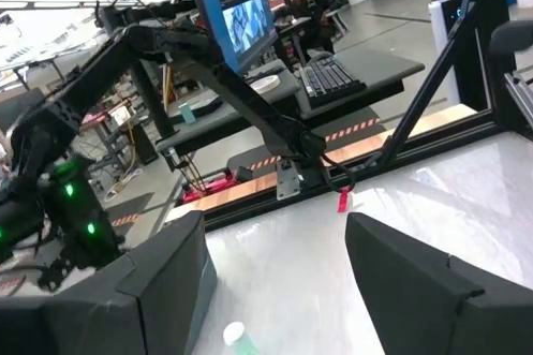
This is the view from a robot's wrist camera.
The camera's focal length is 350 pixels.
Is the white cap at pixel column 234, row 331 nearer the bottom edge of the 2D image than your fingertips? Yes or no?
yes
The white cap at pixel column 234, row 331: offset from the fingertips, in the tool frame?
left by 0.9 in; down by 10.3 in; forward by 8.4 in
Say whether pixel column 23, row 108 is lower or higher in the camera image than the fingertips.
higher
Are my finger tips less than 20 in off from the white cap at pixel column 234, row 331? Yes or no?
yes
